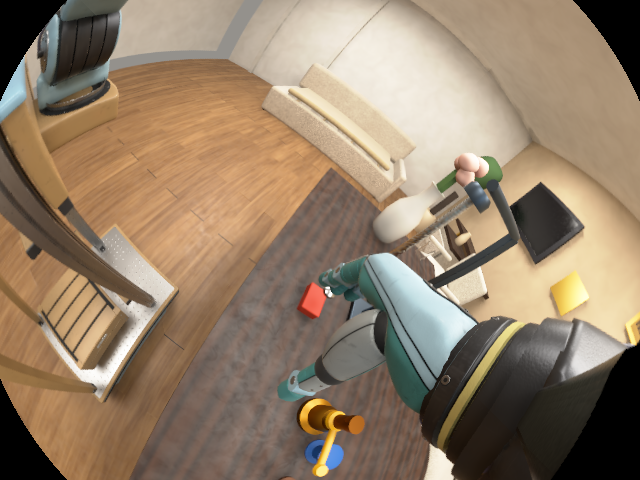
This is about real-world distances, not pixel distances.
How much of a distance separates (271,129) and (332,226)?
228.3cm

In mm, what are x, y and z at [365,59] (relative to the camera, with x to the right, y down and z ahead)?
(840, -3332, 2808)

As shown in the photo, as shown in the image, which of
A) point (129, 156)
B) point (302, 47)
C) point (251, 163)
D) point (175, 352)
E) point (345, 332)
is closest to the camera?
point (345, 332)

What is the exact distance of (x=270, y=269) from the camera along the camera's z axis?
583 millimetres

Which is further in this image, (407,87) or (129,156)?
(407,87)

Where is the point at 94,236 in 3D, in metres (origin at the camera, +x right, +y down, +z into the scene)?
(-1.027, -0.016, 0.558)

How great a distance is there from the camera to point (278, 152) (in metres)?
2.290

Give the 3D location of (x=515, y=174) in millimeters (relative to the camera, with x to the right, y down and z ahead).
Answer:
(3712, -1244, 2620)

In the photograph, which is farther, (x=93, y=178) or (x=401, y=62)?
(x=401, y=62)

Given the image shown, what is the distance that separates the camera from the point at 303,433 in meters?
0.365

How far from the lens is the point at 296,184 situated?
2.158 meters

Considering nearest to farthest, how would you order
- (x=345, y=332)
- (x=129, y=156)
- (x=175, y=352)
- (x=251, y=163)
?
(x=345, y=332) < (x=175, y=352) < (x=129, y=156) < (x=251, y=163)

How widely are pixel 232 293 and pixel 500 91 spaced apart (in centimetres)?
513.6

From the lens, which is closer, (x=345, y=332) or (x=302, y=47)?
(x=345, y=332)

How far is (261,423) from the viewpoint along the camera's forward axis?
336 millimetres

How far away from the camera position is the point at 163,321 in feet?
2.821

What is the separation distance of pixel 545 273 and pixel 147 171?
415.2cm

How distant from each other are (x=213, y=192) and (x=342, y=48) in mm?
3614

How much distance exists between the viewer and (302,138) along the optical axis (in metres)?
2.842

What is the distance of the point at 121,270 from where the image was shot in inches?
27.78

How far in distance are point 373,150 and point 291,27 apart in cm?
325.1

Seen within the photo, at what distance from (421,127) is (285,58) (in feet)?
10.124

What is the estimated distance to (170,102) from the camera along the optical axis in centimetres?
165.4
